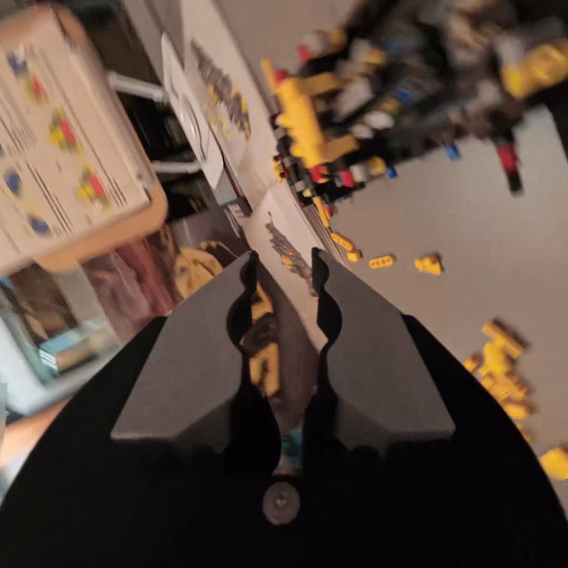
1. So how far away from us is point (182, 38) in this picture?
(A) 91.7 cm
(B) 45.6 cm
(B)
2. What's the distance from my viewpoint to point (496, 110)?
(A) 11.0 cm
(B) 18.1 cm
(A)
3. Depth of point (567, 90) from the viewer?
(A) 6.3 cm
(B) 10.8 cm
(B)
